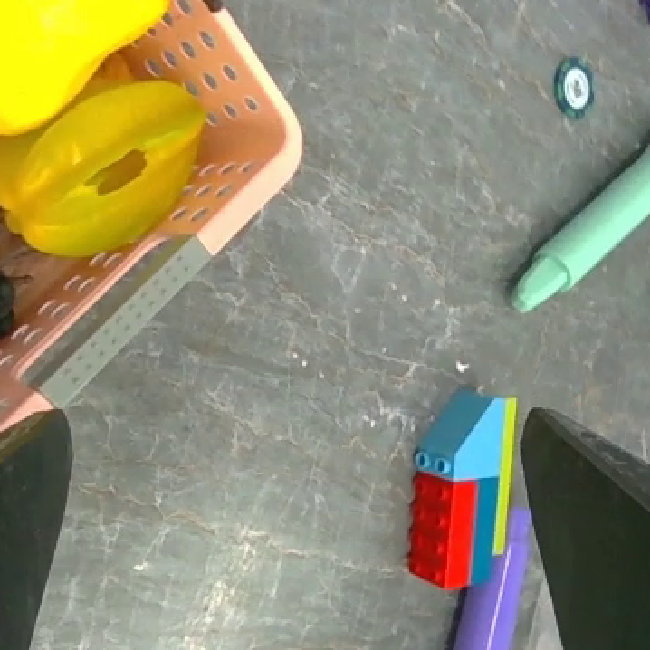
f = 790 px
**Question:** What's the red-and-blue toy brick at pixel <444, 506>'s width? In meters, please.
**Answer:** 0.037 meters

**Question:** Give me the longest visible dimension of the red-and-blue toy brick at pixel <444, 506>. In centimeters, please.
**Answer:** I make the red-and-blue toy brick at pixel <444, 506> about 6.1 centimeters.

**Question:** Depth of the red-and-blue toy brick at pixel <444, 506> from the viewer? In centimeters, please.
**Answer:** Maybe 44.9 centimeters.

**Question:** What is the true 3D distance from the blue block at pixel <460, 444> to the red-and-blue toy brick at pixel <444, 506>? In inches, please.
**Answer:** They're about 1.4 inches apart.

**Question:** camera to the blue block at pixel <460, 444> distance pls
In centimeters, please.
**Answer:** Roughly 44.8 centimeters from the viewpoint.

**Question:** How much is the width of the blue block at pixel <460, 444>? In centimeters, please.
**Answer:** 4.3 centimeters, roughly.

